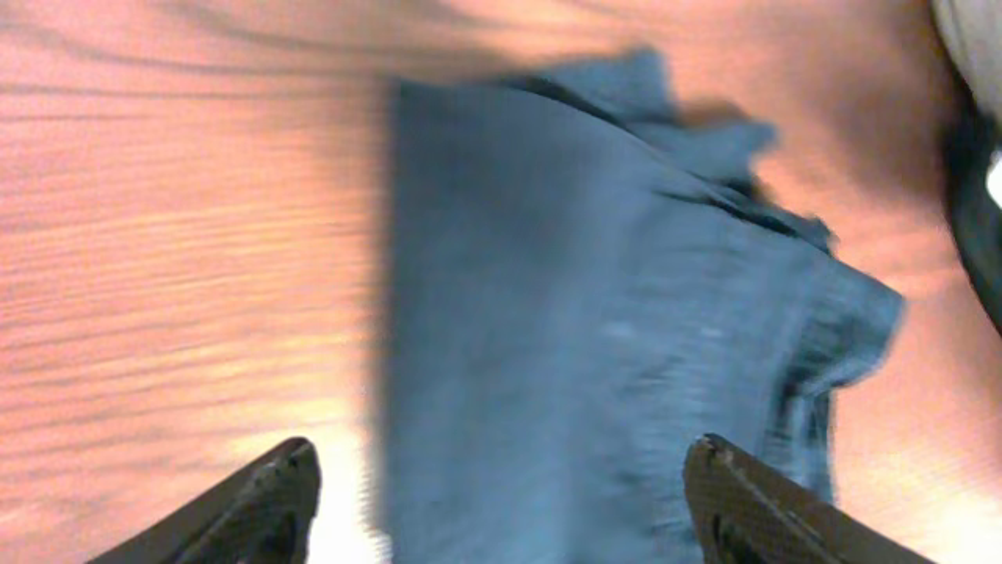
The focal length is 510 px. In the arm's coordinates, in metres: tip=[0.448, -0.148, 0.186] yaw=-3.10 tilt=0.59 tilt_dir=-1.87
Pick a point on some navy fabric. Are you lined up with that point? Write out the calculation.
Navy fabric: pixel (631, 314)
Going straight down, the gripper lands at: (431, 381)
Gap right in the picture ≈ 0.104 m
Gap up in the picture ≈ 0.036 m
Picture right, in the arm's axes = (cos(yaw), sin(yaw)) = (cos(-3.10), sin(-3.10)) = (-0.999, -0.042)
Picture up, in the arm's axes = (-sin(yaw), cos(yaw)) = (0.042, -0.999)
Move = gap right × picture right + gap up × picture up = 0.104 × (-0.999, -0.042) + 0.036 × (0.042, -0.999) = (-0.102, -0.040) m
Target = tip + move = (0.448, -0.148) + (-0.102, -0.040) = (0.346, -0.188) m
Distance to move = √((-0.102)² + (-0.040)²) = 0.110 m
Lined up (within 0.02 m)? 0.110 ≥ 0.02, so no
